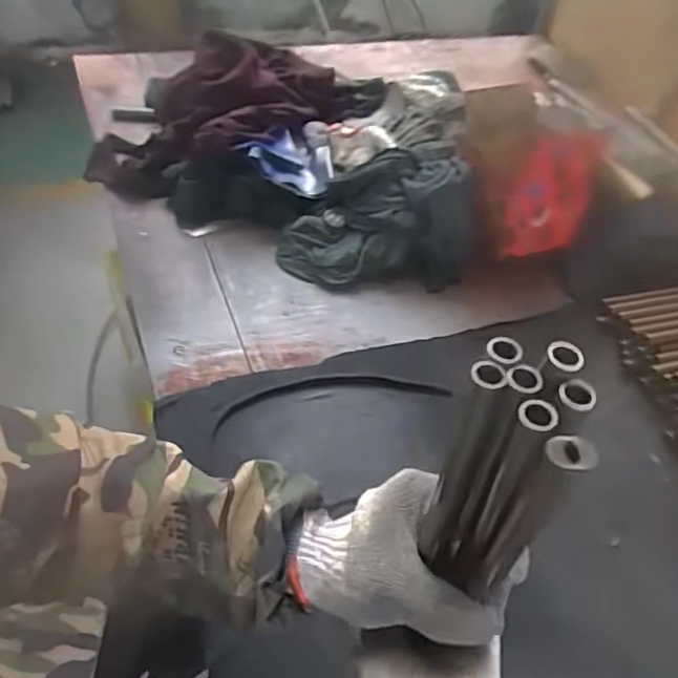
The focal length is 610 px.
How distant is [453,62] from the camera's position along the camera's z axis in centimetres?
121.0

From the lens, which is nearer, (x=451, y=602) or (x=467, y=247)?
(x=451, y=602)

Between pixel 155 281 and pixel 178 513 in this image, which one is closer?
pixel 178 513

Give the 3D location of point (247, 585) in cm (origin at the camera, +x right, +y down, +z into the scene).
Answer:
(-5.6, 15.1, 37.4)

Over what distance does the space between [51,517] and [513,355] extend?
0.917ft

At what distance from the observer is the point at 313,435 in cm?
63.3

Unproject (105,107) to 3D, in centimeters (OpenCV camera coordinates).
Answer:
(-35.0, -34.7, 91.6)

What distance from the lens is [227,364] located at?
667mm

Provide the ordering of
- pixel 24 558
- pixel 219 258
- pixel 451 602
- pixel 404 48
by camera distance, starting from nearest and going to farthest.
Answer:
pixel 451 602, pixel 24 558, pixel 219 258, pixel 404 48

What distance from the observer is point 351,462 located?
626mm

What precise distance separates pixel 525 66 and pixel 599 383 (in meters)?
0.79

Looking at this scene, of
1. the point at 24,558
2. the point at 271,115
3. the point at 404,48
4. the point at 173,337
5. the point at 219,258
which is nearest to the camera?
the point at 24,558

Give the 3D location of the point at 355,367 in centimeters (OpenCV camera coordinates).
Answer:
(1.8, 3.2, 67.8)

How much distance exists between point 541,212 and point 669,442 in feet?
1.04

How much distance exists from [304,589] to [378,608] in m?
0.06

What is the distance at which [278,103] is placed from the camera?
860 millimetres

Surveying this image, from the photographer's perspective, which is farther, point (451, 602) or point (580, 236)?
point (580, 236)

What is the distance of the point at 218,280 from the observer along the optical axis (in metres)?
0.74

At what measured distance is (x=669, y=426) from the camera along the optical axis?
2.168 feet

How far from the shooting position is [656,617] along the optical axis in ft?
1.77

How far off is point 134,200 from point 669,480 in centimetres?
72.0

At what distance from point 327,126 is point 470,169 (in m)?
0.24

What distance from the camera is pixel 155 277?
0.74 m
